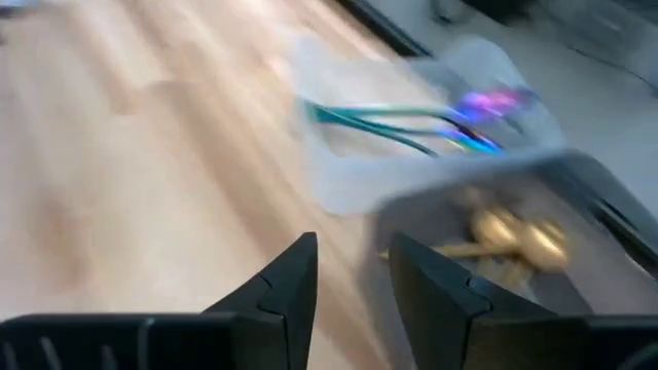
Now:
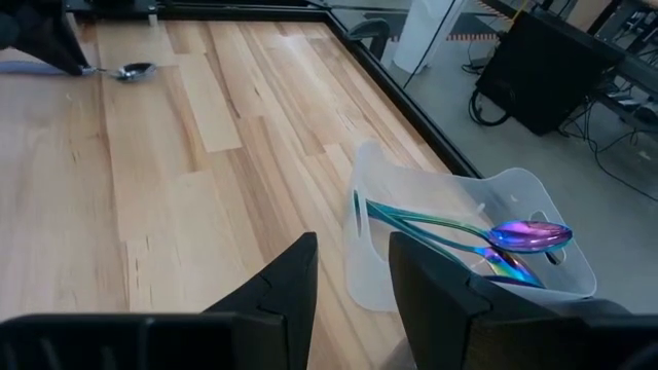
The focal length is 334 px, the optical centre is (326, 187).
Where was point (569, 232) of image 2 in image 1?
[533, 95]
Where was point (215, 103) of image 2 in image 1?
[132, 37]
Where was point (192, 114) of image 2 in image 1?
[109, 54]
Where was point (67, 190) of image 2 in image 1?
out of view
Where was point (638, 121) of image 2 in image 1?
out of view
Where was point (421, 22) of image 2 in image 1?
out of view
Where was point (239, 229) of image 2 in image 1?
[187, 164]
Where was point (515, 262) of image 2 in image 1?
[479, 136]
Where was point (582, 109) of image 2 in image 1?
out of view
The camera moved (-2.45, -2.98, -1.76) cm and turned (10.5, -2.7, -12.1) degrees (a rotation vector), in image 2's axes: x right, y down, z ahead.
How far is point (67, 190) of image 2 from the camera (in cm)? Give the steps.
Same point in image 1: out of view, so can't triangulate
Estimated depth ≈ 30.3 cm
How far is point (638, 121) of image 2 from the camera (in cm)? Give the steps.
Same point in image 1: out of view, so can't triangulate
Estimated depth ≈ 211.5 cm
